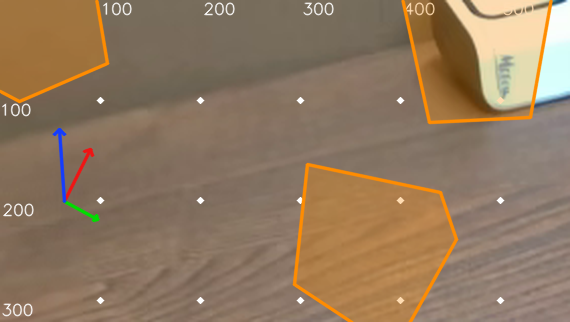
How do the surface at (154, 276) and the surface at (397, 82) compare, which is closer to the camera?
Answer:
the surface at (154, 276)
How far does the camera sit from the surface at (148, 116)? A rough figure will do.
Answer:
0.60 m
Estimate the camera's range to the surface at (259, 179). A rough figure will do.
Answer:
0.47 m
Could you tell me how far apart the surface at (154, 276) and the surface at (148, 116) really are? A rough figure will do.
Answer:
0.24 m
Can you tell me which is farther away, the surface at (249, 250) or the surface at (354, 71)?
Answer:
the surface at (354, 71)
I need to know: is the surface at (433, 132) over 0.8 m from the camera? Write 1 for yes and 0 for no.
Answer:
0
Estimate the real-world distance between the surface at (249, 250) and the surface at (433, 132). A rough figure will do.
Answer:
0.17 m
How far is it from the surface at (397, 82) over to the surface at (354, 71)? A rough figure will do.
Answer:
0.05 m
